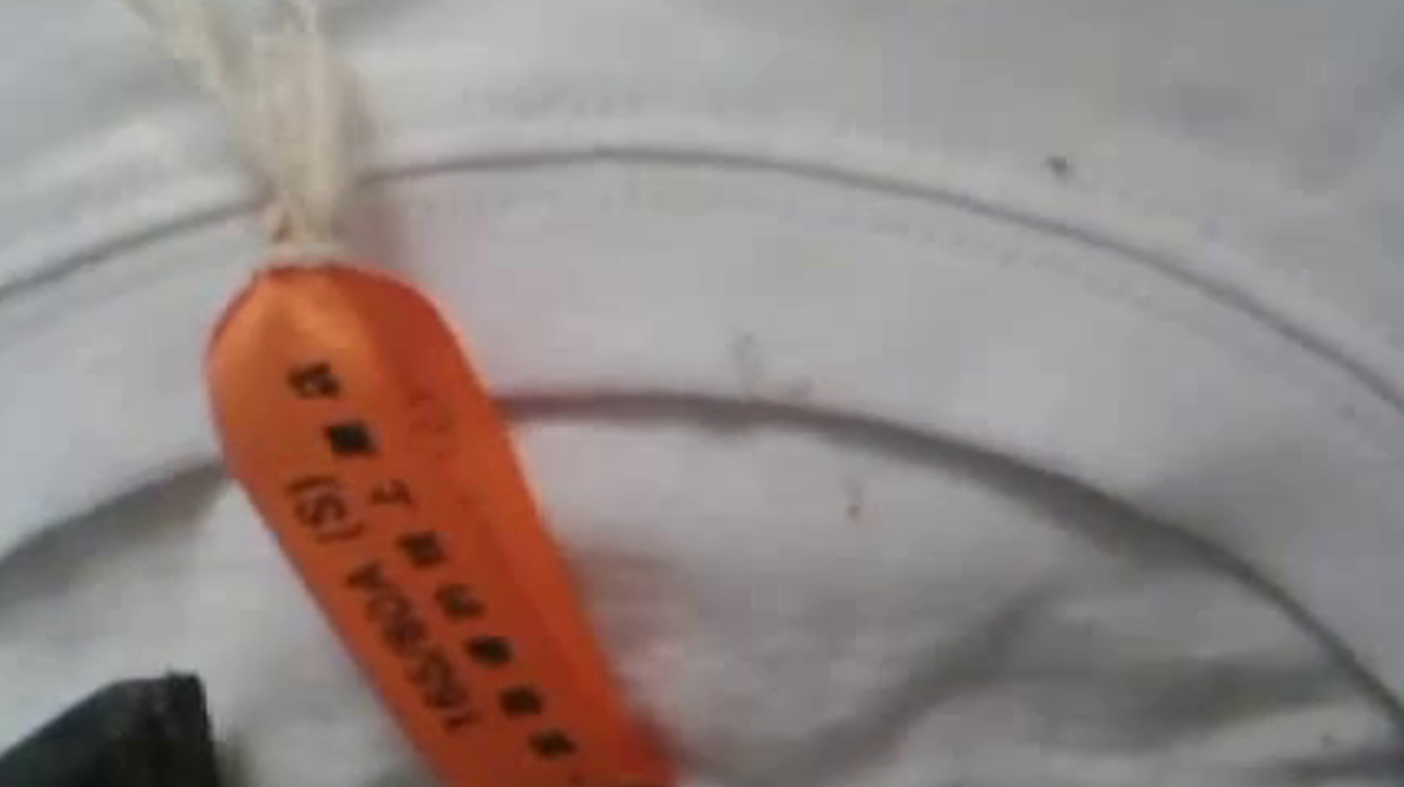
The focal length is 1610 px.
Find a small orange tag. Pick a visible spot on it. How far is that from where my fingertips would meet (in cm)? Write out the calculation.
Where the fingertips would meet: pixel (819, 783), depth: about 12.0 cm
Small orange tag: pixel (362, 434), depth: about 11.1 cm
Forward = object depth - fingertip depth = 11.1 - 12.0 = -0.9 cm
Right of the fingertips: about -3.2 cm
Down from the fingertips: about -2.6 cm
Distance = sqrt(forward^2 + right^2 + down^2) = sqrt((-0.9)^2 + (-3.2)^2 + (-2.6)^2) = 4.2 cm
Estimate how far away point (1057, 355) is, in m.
0.123
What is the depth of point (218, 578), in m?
0.127
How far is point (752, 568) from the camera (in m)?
0.125
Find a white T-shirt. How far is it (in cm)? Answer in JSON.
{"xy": [1120, 188], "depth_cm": 12.3}
